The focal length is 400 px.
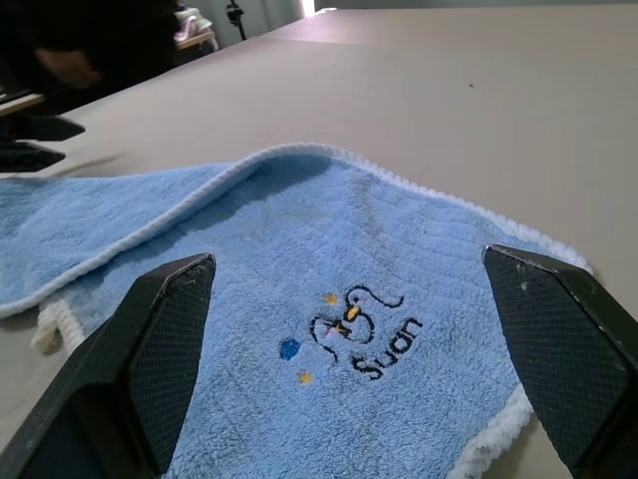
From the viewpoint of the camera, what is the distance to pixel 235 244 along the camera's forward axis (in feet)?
0.77

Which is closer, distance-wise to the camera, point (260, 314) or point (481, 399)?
point (481, 399)

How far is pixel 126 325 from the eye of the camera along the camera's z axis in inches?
2.52

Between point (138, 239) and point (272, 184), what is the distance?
0.306 feet

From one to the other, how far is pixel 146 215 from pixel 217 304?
0.12 metres

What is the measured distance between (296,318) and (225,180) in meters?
0.12

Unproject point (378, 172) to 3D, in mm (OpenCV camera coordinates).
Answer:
(42, -44, 259)

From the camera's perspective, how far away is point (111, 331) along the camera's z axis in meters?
0.06

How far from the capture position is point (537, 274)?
78mm

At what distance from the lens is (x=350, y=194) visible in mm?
242

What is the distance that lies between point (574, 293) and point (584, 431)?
23 millimetres

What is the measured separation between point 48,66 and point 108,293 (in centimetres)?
92.3

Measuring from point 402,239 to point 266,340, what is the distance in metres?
0.09

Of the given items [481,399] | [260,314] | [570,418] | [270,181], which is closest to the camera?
[570,418]

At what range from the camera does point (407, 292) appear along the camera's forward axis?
17.6 centimetres

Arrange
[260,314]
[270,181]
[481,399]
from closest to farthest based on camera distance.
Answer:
[481,399]
[260,314]
[270,181]

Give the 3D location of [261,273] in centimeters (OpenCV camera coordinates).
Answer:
(-2.7, 1.8, 20.8)

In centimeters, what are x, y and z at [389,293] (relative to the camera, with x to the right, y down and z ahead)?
(3.4, 2.5, 17.8)

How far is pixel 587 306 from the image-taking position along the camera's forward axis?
0.07 metres

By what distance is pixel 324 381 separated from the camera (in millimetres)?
152

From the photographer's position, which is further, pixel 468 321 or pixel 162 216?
pixel 162 216

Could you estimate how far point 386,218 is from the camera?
0.729ft

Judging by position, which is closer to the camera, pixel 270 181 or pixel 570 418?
pixel 570 418
